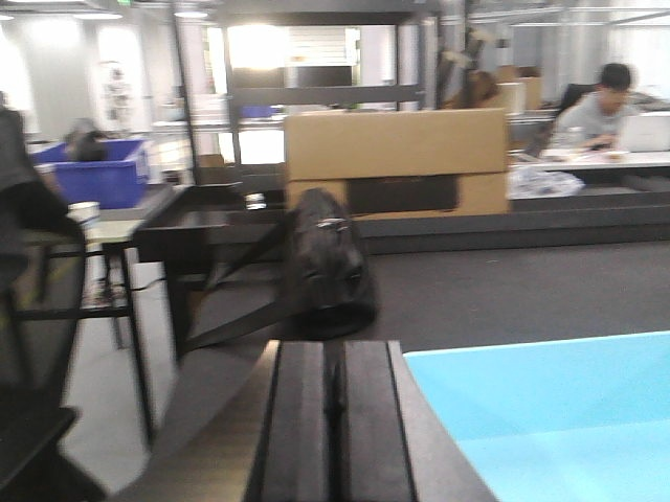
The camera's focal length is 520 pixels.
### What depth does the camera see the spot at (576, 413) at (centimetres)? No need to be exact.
51cm

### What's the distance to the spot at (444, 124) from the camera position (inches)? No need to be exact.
42in

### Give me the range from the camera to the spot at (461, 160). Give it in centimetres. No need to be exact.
109cm

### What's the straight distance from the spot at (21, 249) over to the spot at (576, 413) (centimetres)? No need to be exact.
83cm

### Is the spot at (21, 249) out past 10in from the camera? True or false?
True

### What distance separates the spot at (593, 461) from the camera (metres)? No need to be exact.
0.47m

